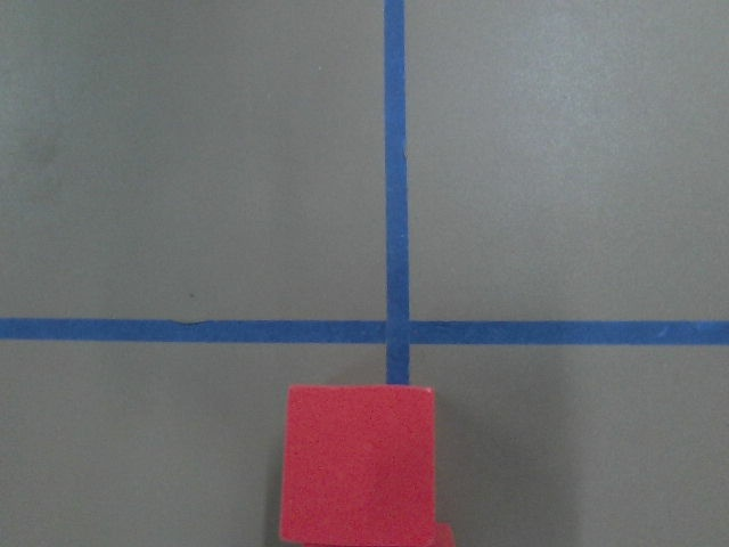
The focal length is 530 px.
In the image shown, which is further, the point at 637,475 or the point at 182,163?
the point at 182,163

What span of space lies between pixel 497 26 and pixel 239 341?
0.635 ft

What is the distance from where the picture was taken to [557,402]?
217 mm

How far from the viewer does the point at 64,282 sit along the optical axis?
0.252 metres

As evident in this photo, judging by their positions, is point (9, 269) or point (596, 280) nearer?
point (596, 280)

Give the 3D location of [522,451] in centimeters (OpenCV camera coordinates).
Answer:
(6.4, 7.4, 21.5)

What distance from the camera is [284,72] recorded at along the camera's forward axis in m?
0.262

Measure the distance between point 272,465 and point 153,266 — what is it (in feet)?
0.353

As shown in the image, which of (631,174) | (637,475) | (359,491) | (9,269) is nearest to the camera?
(359,491)

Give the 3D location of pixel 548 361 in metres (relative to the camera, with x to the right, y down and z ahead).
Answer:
(0.077, 0.038, 0.221)

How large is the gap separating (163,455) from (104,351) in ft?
0.183

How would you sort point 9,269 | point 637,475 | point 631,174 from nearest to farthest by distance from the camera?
1. point 637,475
2. point 631,174
3. point 9,269

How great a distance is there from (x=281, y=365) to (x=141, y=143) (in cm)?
13.3

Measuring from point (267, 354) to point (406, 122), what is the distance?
0.126m

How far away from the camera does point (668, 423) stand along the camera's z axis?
211 mm

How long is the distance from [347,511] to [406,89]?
0.613 ft

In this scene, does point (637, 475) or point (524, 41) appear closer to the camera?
point (637, 475)

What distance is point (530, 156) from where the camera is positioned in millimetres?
240

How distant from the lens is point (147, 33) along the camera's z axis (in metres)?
0.276

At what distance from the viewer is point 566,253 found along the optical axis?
9.02 inches

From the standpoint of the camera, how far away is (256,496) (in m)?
0.223

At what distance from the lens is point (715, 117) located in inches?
9.24

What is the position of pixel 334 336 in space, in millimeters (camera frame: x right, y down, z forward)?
(-13, 29, 233)
